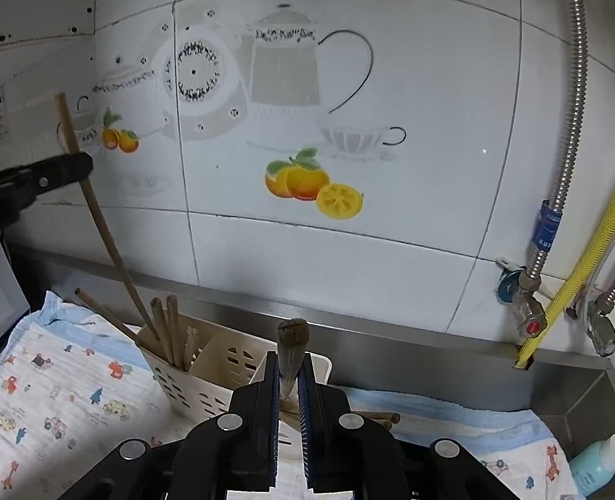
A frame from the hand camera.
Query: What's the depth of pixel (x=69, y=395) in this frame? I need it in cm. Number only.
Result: 33.0
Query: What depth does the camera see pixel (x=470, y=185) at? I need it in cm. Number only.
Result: 26.6
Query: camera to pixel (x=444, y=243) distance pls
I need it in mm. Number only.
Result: 302
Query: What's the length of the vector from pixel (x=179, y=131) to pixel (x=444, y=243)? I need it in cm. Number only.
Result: 30.2
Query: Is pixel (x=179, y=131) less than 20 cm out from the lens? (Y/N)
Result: N
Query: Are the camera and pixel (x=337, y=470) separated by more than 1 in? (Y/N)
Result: Y
